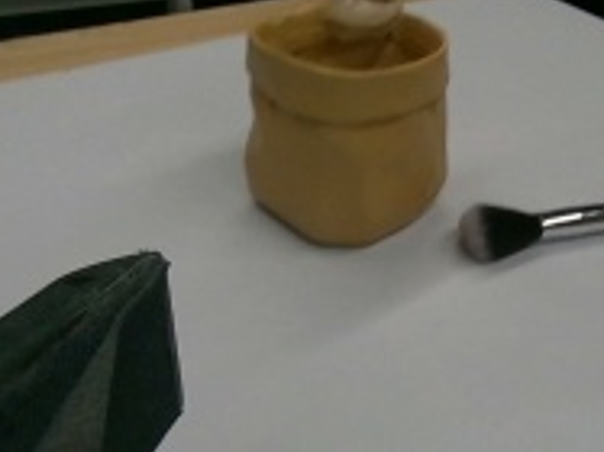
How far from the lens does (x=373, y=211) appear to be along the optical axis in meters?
0.28

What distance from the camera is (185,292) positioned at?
0.878 feet

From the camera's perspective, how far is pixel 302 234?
0.955 ft

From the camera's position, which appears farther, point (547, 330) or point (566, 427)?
point (547, 330)

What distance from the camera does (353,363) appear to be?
9.38 inches

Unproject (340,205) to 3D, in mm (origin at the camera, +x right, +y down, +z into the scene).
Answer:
(16, -8, 272)

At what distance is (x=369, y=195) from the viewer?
0.891ft

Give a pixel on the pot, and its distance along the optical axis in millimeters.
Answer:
(347, 127), 253 millimeters

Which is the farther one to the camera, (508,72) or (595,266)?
(508,72)

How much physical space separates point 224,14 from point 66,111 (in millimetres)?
211

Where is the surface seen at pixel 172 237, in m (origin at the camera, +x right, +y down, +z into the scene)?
(-0.049, 0.005, 0.294)

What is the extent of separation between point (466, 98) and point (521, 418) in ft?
0.78

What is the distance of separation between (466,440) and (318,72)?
131 mm

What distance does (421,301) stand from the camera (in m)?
0.26

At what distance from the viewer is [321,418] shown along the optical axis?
0.722 feet

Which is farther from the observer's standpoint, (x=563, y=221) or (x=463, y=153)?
(x=463, y=153)

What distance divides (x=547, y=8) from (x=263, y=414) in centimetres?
46.7

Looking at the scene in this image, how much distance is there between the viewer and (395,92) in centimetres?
25.0
